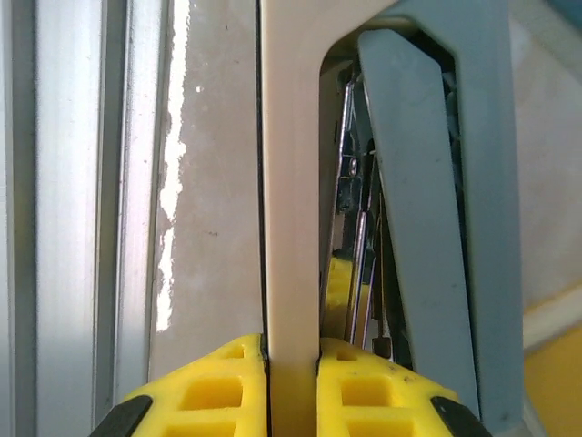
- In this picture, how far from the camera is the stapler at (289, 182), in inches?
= 2.8
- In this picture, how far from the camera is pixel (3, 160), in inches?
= 4.5
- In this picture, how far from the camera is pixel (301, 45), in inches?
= 2.8
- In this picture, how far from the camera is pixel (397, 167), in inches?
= 3.3
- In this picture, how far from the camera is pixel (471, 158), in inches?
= 3.4
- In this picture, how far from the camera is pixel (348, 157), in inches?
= 3.6
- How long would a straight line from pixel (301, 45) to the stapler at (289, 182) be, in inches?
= 1.1
